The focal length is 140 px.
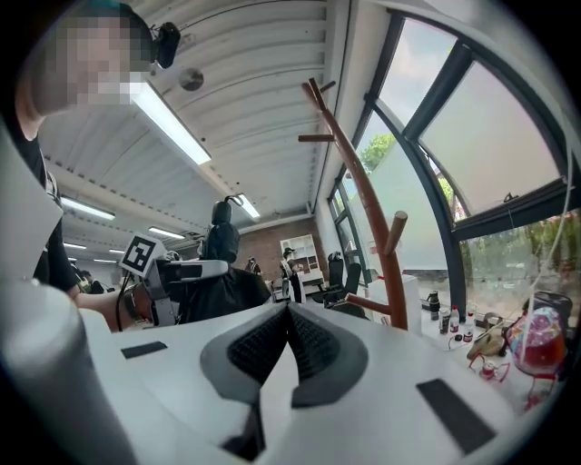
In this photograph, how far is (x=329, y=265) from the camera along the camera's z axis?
2536 mm

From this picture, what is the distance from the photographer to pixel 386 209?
1.428 meters

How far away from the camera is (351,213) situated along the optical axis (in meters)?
2.352

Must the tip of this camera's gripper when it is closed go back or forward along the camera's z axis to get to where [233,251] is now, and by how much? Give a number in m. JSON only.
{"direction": "forward", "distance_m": 0.140}

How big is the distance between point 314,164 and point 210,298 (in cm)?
277.1

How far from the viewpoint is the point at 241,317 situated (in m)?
0.083

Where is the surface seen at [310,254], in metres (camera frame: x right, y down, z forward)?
(0.611, 0.605, 4.028)

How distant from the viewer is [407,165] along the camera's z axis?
0.930 metres

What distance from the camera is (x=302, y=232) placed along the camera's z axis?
4184 millimetres

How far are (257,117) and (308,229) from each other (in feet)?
10.651

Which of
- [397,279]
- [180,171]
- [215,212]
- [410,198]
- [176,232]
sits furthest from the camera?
[176,232]

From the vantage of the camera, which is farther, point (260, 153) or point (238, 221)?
point (238, 221)

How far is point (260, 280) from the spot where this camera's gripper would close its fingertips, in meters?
0.151

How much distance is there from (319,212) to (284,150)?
1994 millimetres

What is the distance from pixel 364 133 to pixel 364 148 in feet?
0.617

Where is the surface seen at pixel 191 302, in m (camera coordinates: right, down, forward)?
(-0.165, 0.114, 0.185)

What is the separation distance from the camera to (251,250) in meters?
4.258

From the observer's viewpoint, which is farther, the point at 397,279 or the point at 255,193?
the point at 255,193

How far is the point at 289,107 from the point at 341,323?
2.004 m

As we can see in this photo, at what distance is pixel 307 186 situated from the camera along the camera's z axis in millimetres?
3228

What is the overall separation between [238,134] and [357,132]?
1561 millimetres

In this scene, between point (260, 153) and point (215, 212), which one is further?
point (260, 153)

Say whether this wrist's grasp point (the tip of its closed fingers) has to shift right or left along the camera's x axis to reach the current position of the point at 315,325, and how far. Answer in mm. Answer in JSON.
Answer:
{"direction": "right", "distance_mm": 22}

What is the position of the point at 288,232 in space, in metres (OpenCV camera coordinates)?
(-0.067, -0.047, 4.222)

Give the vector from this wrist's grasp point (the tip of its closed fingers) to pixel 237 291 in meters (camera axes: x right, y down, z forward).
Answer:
(-0.085, 0.045, 0.113)

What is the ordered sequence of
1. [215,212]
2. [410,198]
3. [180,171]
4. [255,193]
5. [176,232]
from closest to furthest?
[215,212] < [410,198] < [180,171] < [255,193] < [176,232]

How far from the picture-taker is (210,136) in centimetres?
138.3
